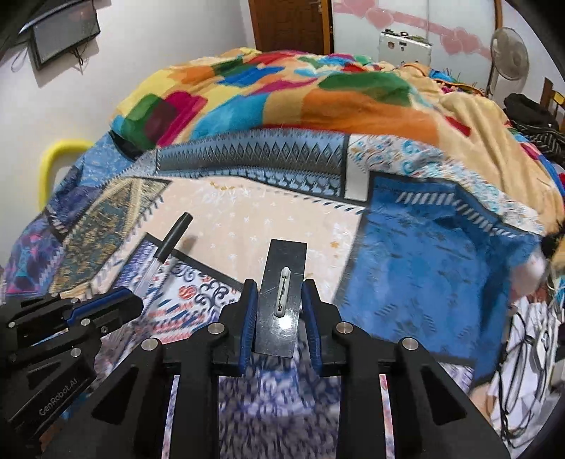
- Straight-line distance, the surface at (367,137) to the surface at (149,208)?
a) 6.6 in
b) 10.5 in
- b
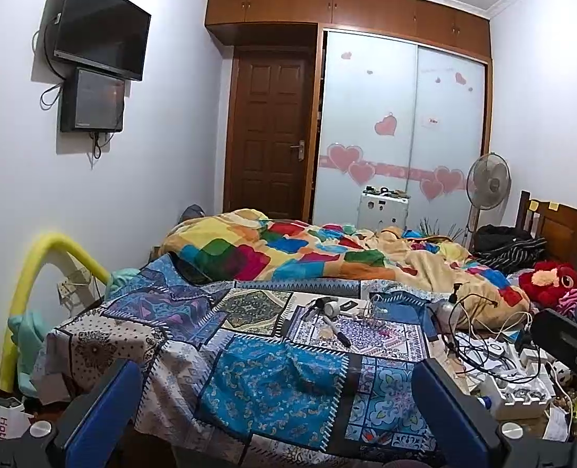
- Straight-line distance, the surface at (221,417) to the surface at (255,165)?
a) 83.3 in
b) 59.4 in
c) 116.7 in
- c
